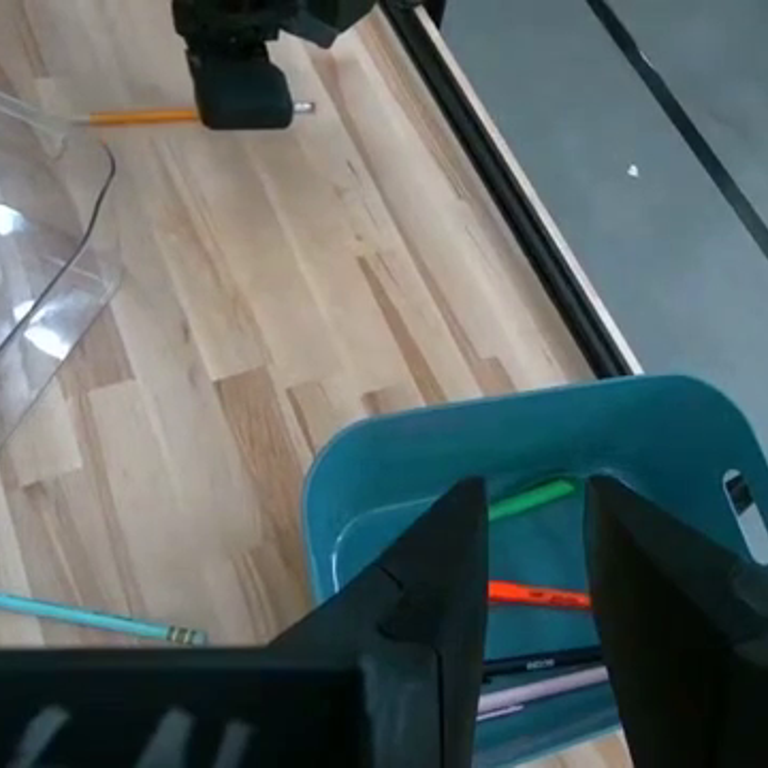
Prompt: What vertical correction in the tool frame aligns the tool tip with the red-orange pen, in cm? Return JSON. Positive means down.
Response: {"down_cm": 23.5}

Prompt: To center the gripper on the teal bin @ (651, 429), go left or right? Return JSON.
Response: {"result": "right"}

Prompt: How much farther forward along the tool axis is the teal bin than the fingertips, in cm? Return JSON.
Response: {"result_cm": 33.6}

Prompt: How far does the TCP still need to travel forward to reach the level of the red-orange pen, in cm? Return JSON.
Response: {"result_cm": 28.7}

